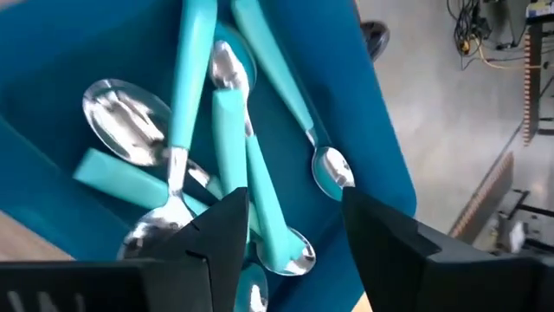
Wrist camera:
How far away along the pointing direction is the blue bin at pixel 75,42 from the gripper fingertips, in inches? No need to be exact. about 2 in
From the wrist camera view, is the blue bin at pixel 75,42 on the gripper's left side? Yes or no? yes
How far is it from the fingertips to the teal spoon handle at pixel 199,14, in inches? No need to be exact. about 5 in
